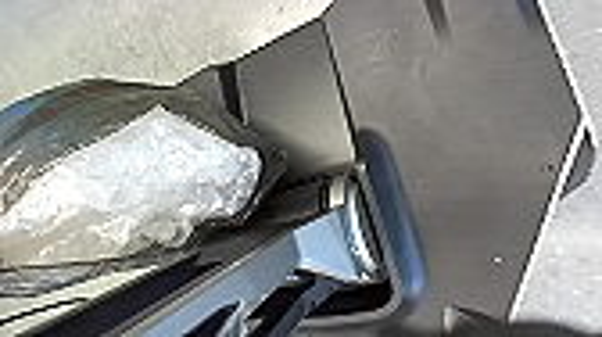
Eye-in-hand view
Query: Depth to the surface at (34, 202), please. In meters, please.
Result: 0.237 m.
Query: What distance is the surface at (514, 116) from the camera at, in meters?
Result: 0.342 m.
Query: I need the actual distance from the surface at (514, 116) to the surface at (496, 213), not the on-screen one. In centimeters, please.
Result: 10.4 cm.
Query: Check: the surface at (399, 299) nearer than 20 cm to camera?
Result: No.
